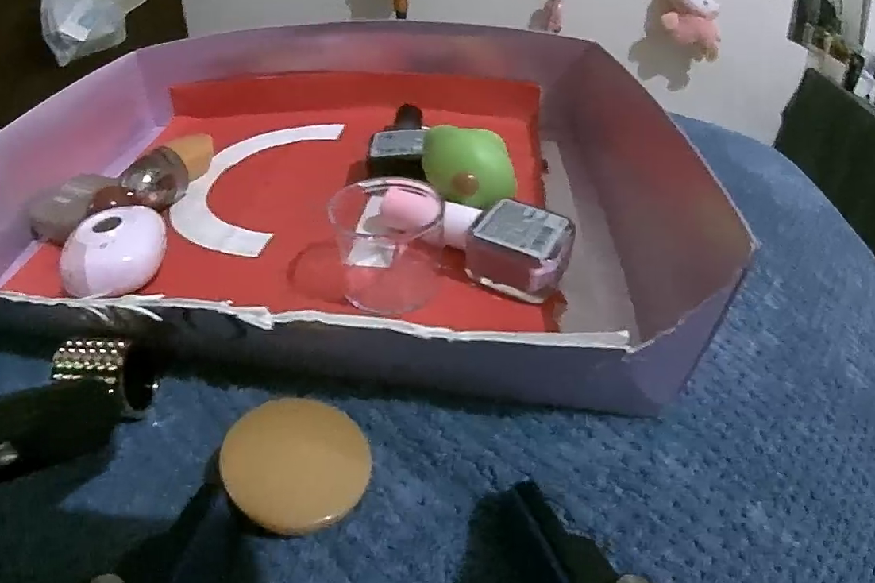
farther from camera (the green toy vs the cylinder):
The green toy
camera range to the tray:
120 mm
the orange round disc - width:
38 mm
